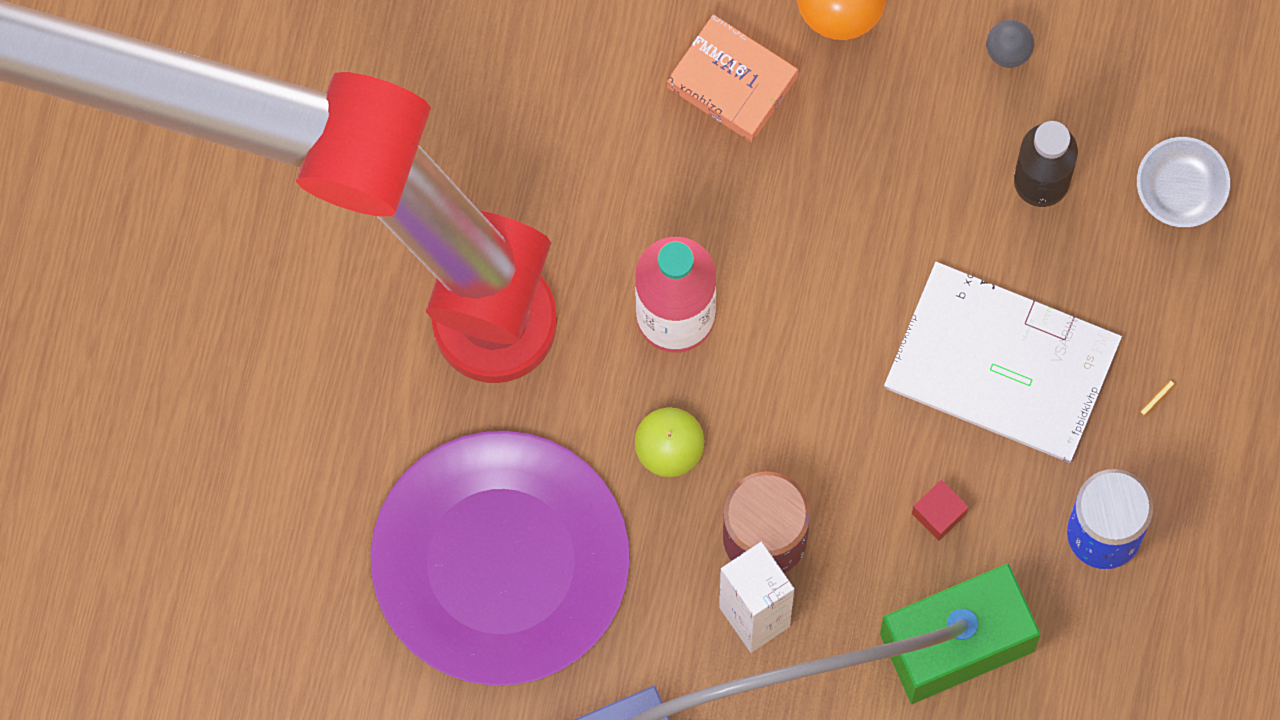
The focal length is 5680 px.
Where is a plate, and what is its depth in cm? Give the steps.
Location: (499, 558)
Edges: (371, 558), (628, 558)
Span in the image = 628 - 371 = 257 px
Real span ~ 22.4 cm
Depth = focal length * real span / span in the image = 5680 * 22.4 / 257 = 495.1 cm
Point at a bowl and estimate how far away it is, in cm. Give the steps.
Location: (1183, 182)
Edges: (1137, 182), (1229, 182)
Span in the image = 1229 - 1137 = 92 px
Real span ~ 8.1 cm
Depth = focal length * real span / span in the image = 5680 * 8.1 / 92 = 500.1 cm
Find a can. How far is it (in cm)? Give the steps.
Location: (767, 518)
Edges: (724, 509), (808, 529)
Span in the image = sqrt((808 - 724)**2 + (529 - 509)**2) = 86 px
Real span ~ 7.4 cm
Depth = focal length * real span / span in the image = 5680 * 7.4 / 86 = 488.7 cm
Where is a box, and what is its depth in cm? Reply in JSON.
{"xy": [756, 597], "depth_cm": 477.1}
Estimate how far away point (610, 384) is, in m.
5.001
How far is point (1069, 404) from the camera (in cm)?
498.4
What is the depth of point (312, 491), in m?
4.982
